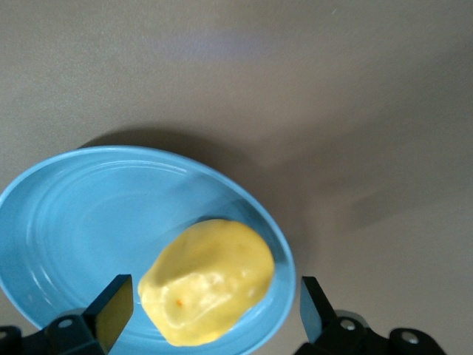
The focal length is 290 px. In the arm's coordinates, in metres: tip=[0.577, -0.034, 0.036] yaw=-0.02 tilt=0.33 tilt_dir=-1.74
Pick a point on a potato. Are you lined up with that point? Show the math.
Potato: pixel (206, 281)
Spot straight below the gripper: (219, 282)
Gap right in the picture ≈ -0.006 m
Gap up in the picture ≈ 0.006 m
Picture right, in the arm's axes = (cos(yaw), sin(yaw)) = (cos(-0.02), sin(-0.02)) = (1.000, -0.020)
Picture up, in the arm's axes = (-sin(yaw), cos(yaw)) = (0.020, 1.000)
Move = gap right · picture right + gap up · picture up = -0.006 · (1.000, -0.020) + 0.006 · (0.020, 1.000) = (-0.006, 0.006) m
Target = tip + move = (0.577, -0.034) + (-0.006, 0.006) = (0.571, -0.028) m
Distance to move = √((-0.006)² + 0.006²) = 0.008 m
Lined up (within 0.02 m)? 0.008 < 0.02, so yes
